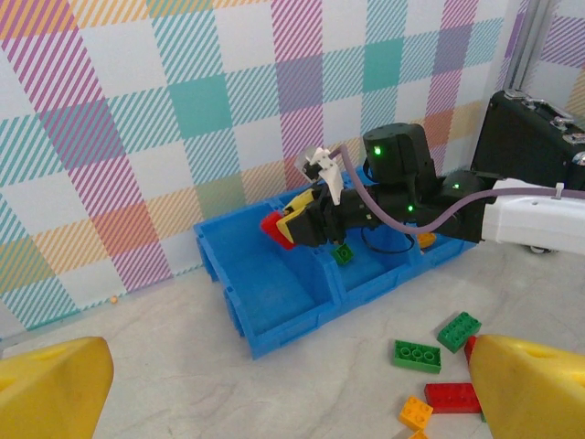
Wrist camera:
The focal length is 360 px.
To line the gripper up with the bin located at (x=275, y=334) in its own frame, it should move 2 centimetres left and 30 centimetres down.
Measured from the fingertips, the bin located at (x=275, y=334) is 44 centimetres away.
